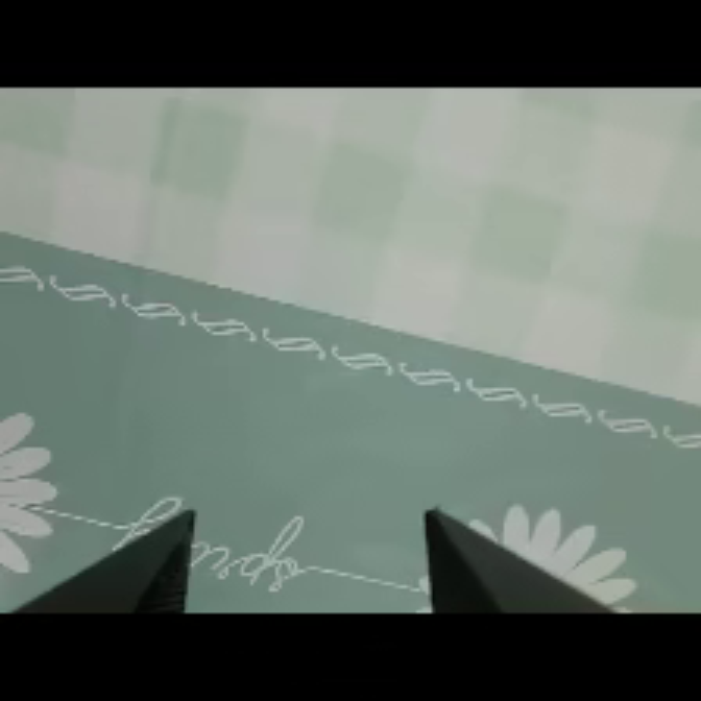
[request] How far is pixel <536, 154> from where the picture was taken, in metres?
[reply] Approx. 0.342 m.
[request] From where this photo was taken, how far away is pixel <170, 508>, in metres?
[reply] Approx. 0.379 m.
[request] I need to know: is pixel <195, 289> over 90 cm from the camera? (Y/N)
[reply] N.
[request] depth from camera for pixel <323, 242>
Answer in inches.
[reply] Approx. 13.7 in.
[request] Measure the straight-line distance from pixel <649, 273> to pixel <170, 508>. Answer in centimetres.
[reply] Approx. 27.0 cm.
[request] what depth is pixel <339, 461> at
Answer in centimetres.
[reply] Approx. 37.5 cm.
